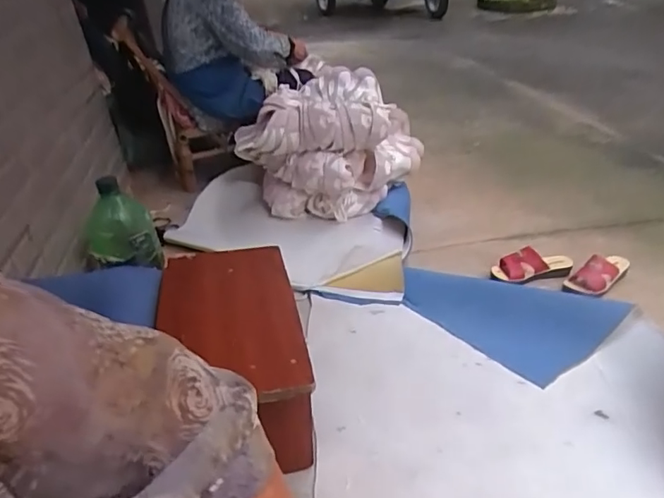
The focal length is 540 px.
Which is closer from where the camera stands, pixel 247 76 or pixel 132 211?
pixel 132 211

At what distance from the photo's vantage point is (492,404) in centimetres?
103.5

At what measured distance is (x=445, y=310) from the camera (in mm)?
1357

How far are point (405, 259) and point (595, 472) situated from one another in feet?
2.543

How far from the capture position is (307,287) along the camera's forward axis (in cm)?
143.1

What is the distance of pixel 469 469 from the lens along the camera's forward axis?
90.1 cm

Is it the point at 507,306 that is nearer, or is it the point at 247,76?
the point at 507,306

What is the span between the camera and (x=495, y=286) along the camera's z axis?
1331mm

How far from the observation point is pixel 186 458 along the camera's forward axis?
0.262m

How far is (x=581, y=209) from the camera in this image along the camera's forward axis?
65.53 inches

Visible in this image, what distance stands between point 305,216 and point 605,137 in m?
1.373

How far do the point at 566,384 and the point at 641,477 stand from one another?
242 mm

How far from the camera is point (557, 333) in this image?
4.074ft

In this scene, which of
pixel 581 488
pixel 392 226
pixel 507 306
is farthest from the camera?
pixel 392 226

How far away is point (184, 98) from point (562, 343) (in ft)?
4.513

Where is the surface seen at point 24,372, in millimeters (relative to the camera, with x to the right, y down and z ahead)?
(-127, 51, 221)

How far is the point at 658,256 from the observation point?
1513 millimetres

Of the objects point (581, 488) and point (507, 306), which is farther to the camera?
point (507, 306)

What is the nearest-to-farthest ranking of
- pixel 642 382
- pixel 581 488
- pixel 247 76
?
pixel 581 488 < pixel 642 382 < pixel 247 76

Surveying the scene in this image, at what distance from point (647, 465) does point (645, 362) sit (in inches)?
9.10

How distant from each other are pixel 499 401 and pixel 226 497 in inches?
35.10

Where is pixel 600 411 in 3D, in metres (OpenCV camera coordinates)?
(0.518, 0.313, 1.000)

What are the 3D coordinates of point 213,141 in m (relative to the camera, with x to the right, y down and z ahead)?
(-0.421, -0.378, 1.969)
